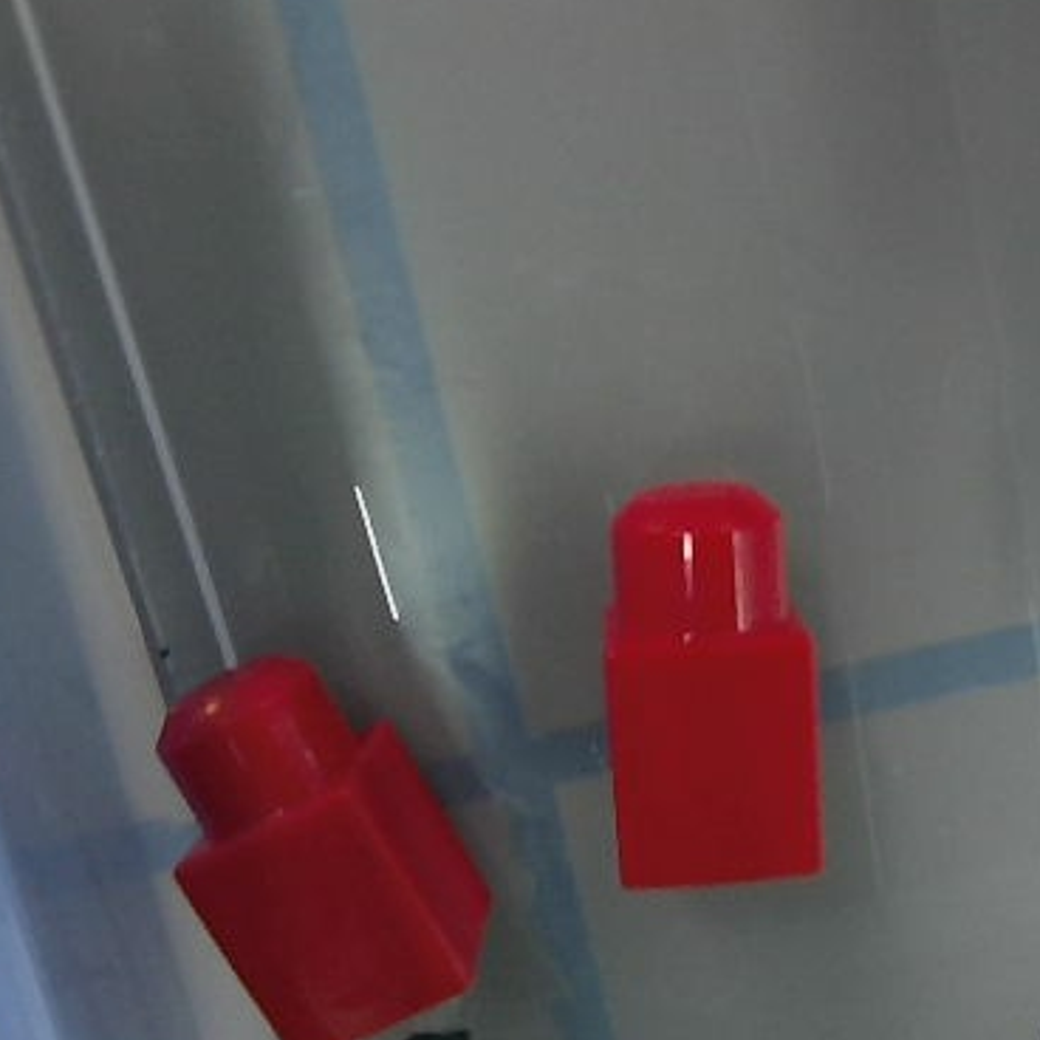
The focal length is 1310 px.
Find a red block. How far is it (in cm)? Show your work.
Position in the image: (334, 883)
Edges: (211, 682), (412, 1012)
Size in pixels = √((412 − 211)² + (1012 − 682)²) = 386 px
Actual size ≈ 5.9 cm
Depth = focal length × actual size / size in pixels = 1310 × 5.9 / 386 = 20.0 cm
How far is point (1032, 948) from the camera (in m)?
0.246
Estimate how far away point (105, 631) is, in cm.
22.3
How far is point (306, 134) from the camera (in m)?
0.207
